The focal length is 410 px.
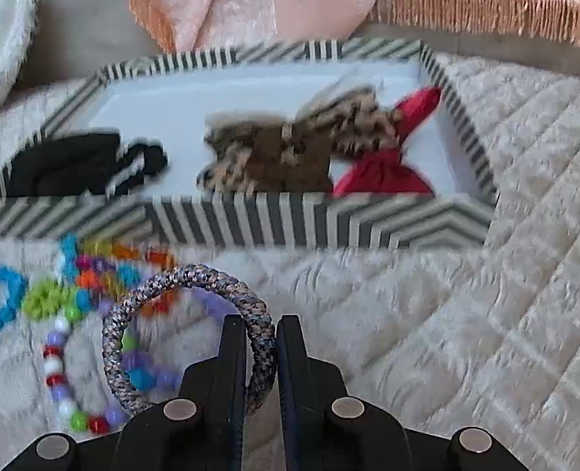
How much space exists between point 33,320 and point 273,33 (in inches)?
14.99

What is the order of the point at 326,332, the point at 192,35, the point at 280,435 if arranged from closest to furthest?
the point at 280,435 → the point at 326,332 → the point at 192,35

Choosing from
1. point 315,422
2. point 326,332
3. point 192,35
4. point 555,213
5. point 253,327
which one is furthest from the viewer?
point 192,35

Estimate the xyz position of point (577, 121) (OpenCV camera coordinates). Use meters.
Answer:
(0.260, -0.098, 0.293)

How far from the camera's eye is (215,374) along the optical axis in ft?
0.302

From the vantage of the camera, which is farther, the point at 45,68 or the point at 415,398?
the point at 45,68

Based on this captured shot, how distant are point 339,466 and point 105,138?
0.293 meters

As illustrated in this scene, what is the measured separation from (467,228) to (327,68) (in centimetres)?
23.6

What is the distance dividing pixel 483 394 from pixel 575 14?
0.417 metres

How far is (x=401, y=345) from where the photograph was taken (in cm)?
17.2

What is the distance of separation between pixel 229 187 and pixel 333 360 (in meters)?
0.130

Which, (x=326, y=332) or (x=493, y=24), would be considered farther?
(x=493, y=24)

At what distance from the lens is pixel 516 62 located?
1.321 feet

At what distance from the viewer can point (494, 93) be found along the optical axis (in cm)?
33.3

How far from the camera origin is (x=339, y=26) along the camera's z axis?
1.316ft

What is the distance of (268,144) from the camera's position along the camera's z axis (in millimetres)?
249

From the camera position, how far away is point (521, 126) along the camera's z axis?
29.2cm

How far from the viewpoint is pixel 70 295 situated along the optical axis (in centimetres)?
19.7

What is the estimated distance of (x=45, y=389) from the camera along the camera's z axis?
16.2 centimetres

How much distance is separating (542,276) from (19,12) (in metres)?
0.614

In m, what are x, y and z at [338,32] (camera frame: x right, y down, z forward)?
(0.056, -0.219, 0.406)

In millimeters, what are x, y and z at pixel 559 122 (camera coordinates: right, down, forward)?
(237, -95, 294)

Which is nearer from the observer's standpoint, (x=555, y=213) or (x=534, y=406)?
(x=534, y=406)
